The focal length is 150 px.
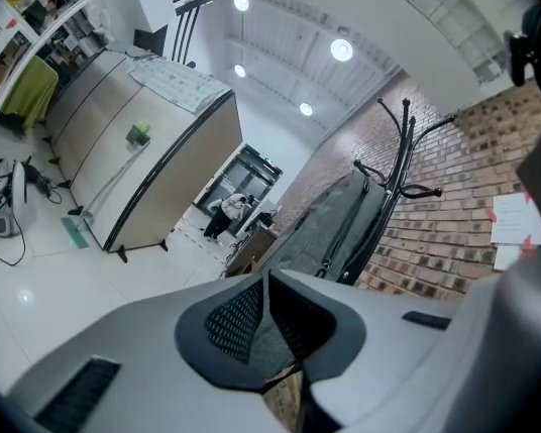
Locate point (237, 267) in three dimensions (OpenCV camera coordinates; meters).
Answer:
(-0.406, 0.654, 1.866)

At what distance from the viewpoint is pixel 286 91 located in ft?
14.846

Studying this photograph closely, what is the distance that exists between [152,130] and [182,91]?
0.443m

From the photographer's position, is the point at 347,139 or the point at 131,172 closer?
the point at 131,172

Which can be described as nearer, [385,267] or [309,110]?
[385,267]

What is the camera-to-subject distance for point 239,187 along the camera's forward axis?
526.6 cm

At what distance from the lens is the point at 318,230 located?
0.228m

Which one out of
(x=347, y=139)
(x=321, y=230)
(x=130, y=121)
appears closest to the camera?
(x=321, y=230)

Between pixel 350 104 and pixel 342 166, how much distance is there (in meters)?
3.436

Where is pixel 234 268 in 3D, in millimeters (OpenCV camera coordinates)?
(-446, 670, 1870)

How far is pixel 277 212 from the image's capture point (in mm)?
4218

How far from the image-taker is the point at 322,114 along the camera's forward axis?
4714mm

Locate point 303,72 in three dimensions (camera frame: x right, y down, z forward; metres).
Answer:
(1.114, -4.558, 3.575)

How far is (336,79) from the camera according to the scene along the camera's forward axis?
3236 millimetres

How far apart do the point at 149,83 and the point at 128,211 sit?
126.5 cm

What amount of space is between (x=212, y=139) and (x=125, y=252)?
1425mm

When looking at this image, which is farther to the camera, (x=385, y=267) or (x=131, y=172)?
(x=131, y=172)

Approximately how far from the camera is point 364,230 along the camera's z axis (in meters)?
0.221

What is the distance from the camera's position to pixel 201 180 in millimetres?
1637

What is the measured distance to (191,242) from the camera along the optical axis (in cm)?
253.1

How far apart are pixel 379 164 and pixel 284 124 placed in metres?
4.997

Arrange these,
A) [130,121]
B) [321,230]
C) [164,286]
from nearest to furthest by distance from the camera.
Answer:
[321,230]
[130,121]
[164,286]

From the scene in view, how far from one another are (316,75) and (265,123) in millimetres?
2474
